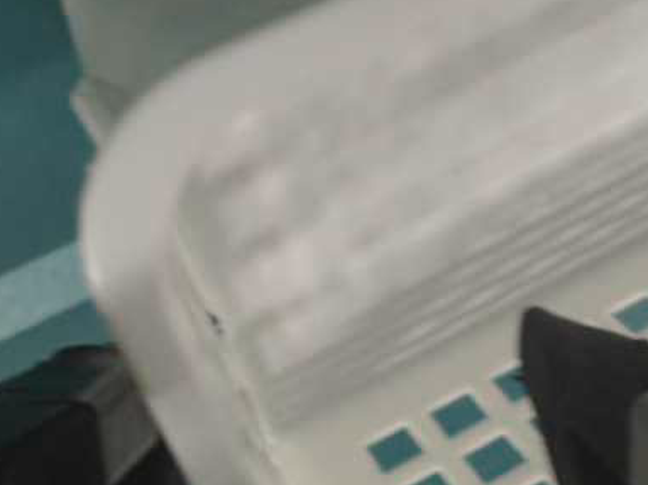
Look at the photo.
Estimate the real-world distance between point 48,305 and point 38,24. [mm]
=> 57 mm or so.
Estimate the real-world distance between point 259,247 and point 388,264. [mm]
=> 31 mm or so.
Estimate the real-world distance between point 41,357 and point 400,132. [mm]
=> 88 mm or so.
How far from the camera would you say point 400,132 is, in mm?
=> Estimated at 228 mm.
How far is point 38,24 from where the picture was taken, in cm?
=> I'd say 20 cm.
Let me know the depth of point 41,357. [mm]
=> The camera is 225 mm from point 41,357.
